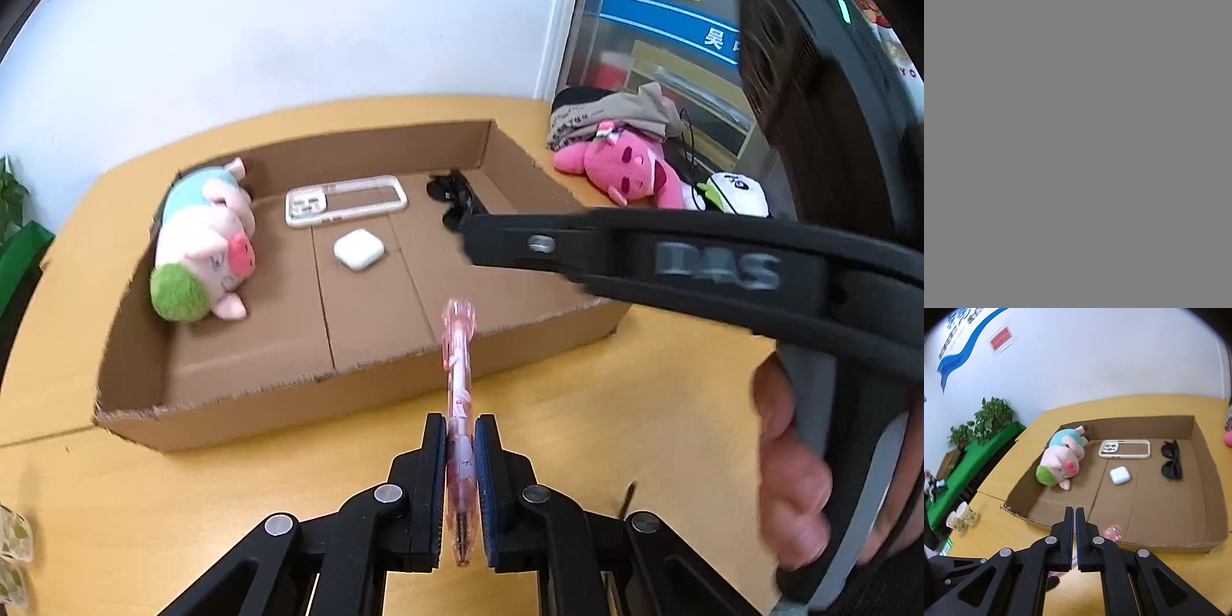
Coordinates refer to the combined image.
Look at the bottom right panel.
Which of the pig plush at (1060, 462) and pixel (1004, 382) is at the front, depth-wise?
It's the pig plush at (1060, 462).
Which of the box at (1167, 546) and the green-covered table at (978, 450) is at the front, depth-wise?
It's the box.
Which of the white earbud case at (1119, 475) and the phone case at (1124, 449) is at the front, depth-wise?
It's the white earbud case.
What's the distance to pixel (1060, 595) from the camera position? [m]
The depth is 0.182 m.
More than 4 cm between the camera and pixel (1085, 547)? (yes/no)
yes
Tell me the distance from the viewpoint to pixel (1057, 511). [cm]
Maybe 33.6 cm.
